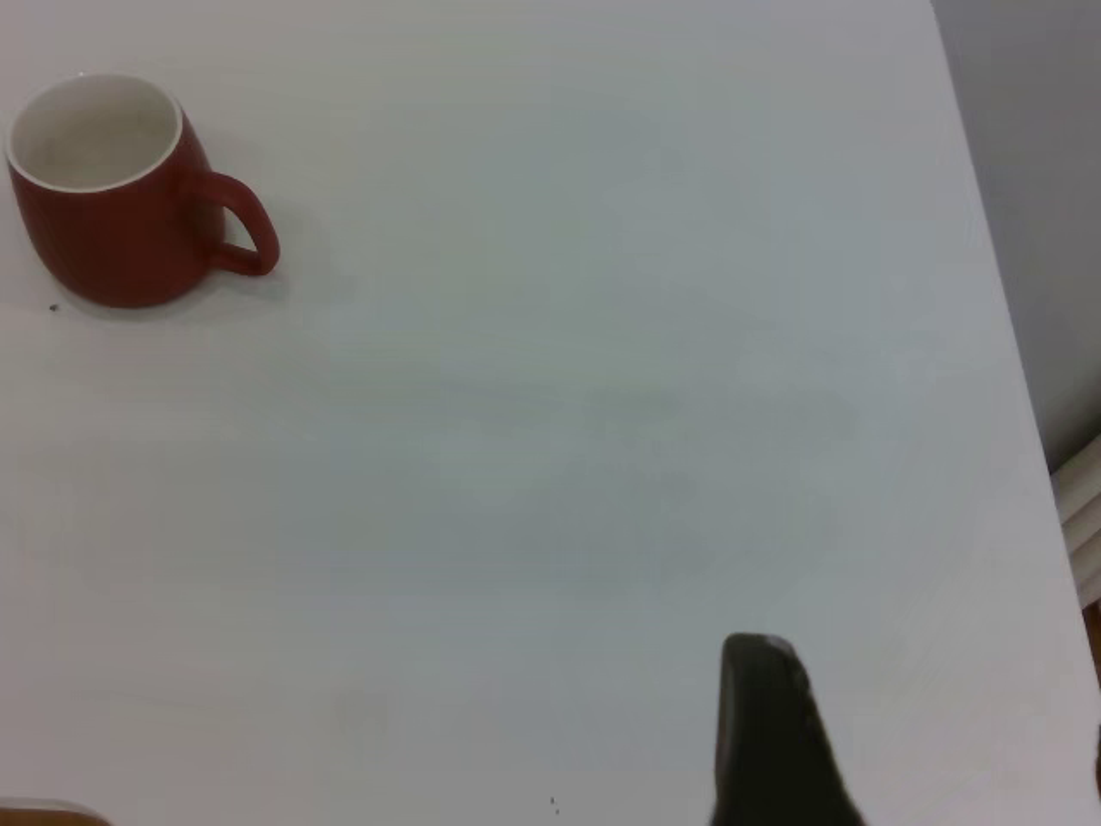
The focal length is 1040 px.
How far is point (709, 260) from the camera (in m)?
0.590
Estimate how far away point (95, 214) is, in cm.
47.7
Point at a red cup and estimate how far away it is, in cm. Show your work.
Pixel: (114, 193)
Endpoints: (105, 74), (170, 300)
Apparent span = sqrt((170 - 105)**2 + (300 - 74)**2) = 235 px
True span ~ 11.1 cm
Depth = focal length * true span / apparent span = 1040 * 11.1 / 235 = 49.1 cm
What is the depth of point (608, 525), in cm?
50.4
